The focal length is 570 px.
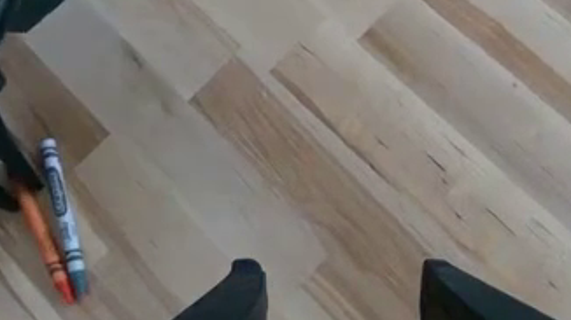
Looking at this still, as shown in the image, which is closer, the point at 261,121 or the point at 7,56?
the point at 261,121

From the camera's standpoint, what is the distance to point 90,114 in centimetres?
33.1

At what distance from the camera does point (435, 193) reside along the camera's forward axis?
0.972ft

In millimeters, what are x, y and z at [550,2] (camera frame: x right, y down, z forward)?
(147, -87, 313)

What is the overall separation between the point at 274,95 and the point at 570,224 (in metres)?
0.17

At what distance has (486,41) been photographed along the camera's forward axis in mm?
313

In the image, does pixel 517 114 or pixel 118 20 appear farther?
pixel 118 20

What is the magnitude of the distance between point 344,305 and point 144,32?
0.641 feet

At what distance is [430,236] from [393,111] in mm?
71

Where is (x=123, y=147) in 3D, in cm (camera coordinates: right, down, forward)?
(-9.2, -0.7, 32.4)

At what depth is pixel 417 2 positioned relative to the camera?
1.059 feet

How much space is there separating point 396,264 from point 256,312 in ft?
0.72

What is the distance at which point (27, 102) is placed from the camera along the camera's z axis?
338mm

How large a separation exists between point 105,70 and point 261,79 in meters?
0.09

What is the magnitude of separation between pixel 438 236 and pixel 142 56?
197mm

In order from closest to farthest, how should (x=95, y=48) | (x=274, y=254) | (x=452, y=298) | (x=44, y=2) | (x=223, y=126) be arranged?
(x=452, y=298) → (x=44, y=2) → (x=274, y=254) → (x=223, y=126) → (x=95, y=48)

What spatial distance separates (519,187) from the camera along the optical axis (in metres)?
0.29

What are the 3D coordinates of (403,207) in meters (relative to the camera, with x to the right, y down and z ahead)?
(0.063, 0.025, 0.297)

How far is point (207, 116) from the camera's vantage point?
32.2 centimetres

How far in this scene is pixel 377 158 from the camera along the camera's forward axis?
30.5 centimetres

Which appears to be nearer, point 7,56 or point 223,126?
point 223,126

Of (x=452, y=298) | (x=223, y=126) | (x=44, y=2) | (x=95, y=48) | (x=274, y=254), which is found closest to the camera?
(x=452, y=298)

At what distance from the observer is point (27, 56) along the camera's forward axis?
345 mm
